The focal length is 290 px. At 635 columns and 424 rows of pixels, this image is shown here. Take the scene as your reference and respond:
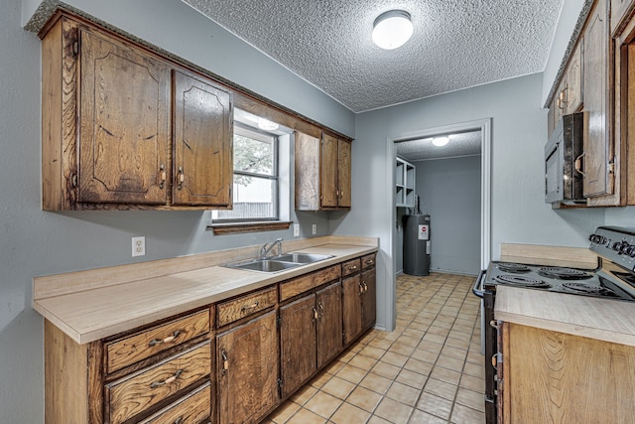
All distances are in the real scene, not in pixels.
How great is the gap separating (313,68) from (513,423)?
8.11 ft

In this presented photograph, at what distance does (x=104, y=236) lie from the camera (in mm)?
1521

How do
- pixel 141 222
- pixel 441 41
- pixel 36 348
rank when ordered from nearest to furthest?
pixel 36 348
pixel 141 222
pixel 441 41

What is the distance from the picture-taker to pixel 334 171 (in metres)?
3.04

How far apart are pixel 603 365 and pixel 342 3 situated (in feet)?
6.60

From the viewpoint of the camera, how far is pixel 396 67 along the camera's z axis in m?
2.31

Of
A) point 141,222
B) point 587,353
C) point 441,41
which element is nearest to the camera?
point 587,353

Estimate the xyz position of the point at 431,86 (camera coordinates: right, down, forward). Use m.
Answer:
(1.05, -1.15, 2.68)

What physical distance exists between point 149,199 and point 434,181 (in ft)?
18.5

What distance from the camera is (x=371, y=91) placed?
279 centimetres

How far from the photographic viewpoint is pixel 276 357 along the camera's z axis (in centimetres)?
180

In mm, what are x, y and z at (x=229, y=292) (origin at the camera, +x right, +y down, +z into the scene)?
(-444, 407, 1470)

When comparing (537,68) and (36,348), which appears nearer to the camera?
(36,348)

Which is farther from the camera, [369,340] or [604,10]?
[369,340]

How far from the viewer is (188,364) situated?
1285 millimetres

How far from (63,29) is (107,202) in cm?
72

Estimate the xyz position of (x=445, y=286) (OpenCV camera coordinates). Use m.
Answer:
(2.14, 1.24, 4.84)

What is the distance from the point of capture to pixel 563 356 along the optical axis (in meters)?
1.10

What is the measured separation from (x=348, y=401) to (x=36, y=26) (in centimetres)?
265

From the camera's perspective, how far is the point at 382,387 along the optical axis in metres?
2.12

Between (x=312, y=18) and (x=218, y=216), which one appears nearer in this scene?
(x=312, y=18)

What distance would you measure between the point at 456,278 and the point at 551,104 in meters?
3.87

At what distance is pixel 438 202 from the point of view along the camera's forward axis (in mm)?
5988
